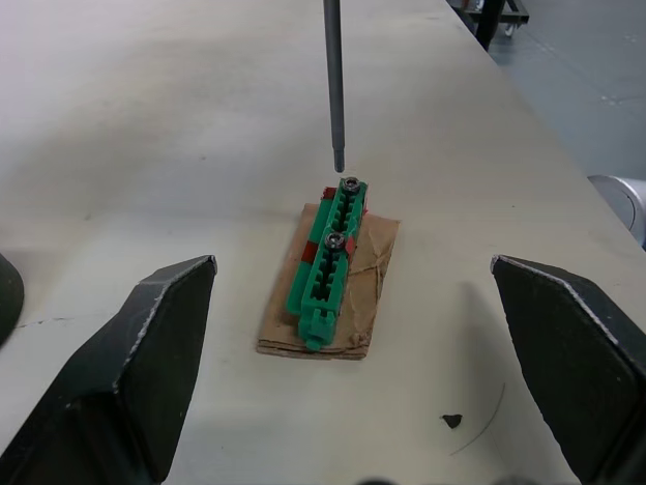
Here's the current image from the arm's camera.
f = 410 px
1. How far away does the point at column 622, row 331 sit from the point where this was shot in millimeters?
64
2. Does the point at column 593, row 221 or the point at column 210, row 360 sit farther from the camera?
point at column 593, row 221
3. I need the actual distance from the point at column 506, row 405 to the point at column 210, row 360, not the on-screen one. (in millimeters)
70
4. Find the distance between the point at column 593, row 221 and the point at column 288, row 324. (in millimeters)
102
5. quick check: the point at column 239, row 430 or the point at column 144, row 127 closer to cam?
point at column 239, row 430
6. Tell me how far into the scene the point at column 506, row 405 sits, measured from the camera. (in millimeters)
92
